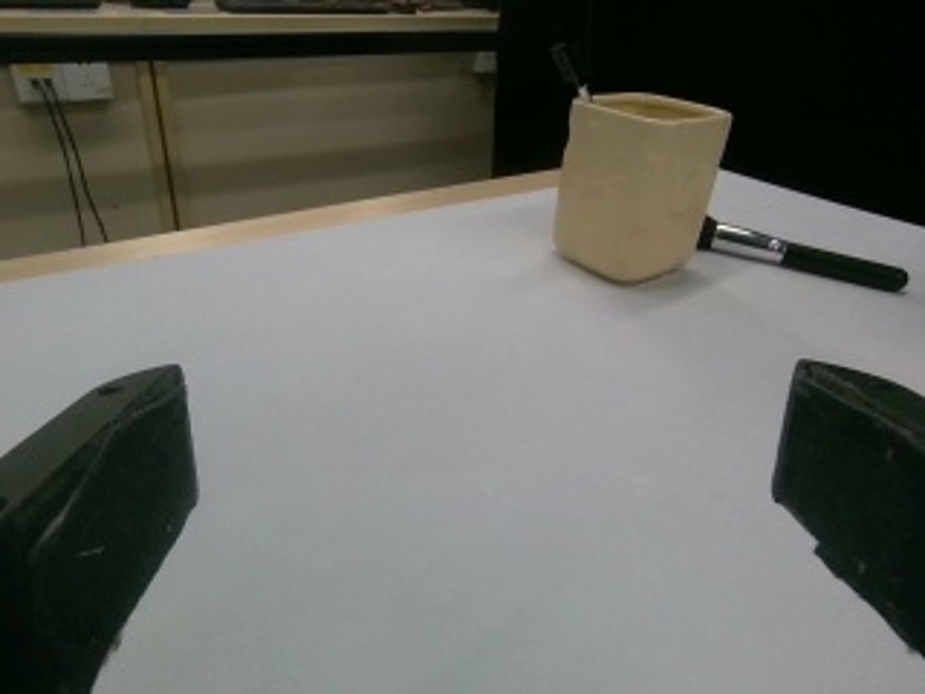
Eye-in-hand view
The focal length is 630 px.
Give me the width of the cup, please.
a. 17.1 centimeters
b. 9.5 centimeters
=> b
I want to know how far the cup is from the camera.
a. 20.7 centimeters
b. 6.5 centimeters
c. 37.0 centimeters
d. 11.6 centimeters
=> c
